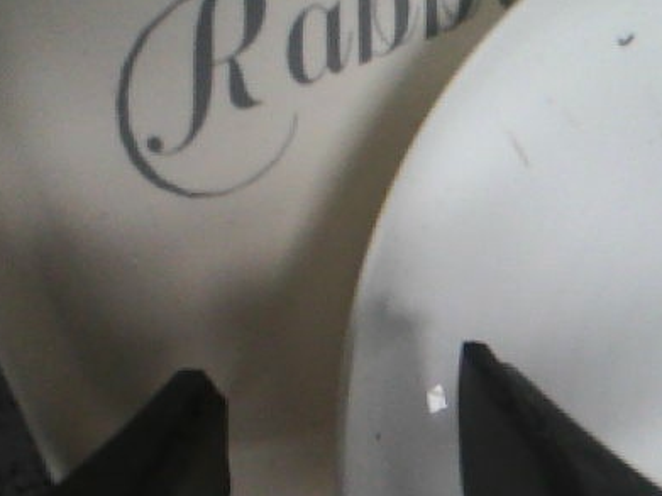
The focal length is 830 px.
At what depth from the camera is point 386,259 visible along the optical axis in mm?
135

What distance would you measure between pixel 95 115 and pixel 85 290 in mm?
27

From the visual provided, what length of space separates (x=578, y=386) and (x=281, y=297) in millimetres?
58

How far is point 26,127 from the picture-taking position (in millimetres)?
129

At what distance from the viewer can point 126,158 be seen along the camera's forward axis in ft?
0.43

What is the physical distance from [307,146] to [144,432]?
58mm

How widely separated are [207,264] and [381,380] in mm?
35

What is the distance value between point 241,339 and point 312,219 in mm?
23

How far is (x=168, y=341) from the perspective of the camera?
134mm

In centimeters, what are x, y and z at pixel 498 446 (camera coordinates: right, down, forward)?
(2.2, 2.6, 10.9)

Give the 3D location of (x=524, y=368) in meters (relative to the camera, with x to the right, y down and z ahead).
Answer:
(0.035, 0.022, 0.150)

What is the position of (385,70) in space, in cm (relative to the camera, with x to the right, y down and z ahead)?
(0.9, -3.1, 14.2)

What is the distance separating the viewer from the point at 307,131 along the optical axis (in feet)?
0.46

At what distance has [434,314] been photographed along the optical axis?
143mm

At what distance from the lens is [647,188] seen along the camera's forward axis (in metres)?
0.16

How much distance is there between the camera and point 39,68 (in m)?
0.13

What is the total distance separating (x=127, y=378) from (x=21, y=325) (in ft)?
0.06

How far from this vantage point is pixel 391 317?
0.455 ft
